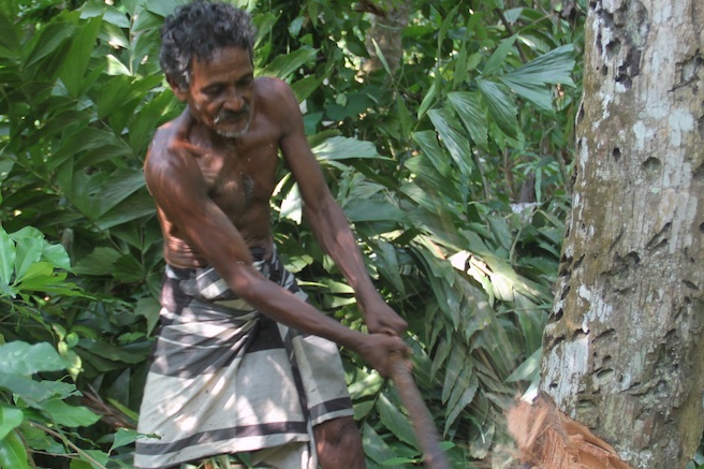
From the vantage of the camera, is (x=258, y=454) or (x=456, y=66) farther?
(x=456, y=66)

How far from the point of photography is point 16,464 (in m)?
1.45

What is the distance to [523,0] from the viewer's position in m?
5.28

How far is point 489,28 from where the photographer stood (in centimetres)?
470

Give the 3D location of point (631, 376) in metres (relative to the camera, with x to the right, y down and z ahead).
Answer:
(0.57, 0.29, 1.97)

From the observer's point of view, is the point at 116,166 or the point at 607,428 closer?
the point at 607,428

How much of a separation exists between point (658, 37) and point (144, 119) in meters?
2.08

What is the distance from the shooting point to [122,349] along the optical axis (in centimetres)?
358

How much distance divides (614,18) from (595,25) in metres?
0.06

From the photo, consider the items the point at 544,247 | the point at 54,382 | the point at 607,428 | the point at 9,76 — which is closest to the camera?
the point at 54,382

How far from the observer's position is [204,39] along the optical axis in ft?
8.54

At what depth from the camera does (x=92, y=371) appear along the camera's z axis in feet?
11.7

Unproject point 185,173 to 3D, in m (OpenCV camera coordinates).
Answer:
(-0.46, -0.17, 2.66)

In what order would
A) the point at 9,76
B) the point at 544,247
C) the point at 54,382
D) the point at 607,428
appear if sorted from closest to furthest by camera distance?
the point at 54,382 → the point at 607,428 → the point at 9,76 → the point at 544,247

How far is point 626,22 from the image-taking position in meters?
1.91

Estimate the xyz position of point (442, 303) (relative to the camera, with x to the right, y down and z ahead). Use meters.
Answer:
(0.32, 0.25, 3.42)

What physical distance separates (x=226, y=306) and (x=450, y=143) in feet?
3.59

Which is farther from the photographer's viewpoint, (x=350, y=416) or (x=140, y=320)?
(x=140, y=320)

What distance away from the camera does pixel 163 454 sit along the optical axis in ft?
9.27

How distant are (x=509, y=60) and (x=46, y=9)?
199cm

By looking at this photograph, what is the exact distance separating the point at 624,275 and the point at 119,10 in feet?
8.66

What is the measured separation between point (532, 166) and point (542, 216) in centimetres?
86

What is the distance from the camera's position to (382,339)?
2.56m
